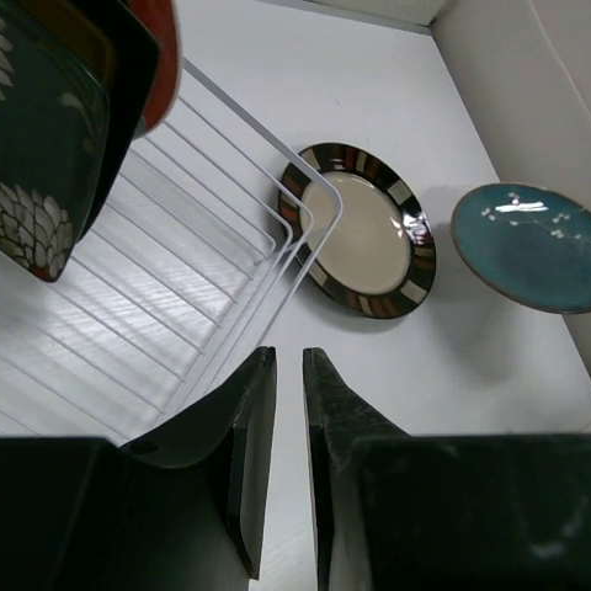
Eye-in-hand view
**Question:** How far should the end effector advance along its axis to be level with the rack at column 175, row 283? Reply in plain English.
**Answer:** Something like 205 millimetres.

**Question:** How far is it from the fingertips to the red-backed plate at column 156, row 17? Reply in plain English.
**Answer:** roughly 251 millimetres

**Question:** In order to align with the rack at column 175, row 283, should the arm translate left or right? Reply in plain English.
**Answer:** Left, I think.

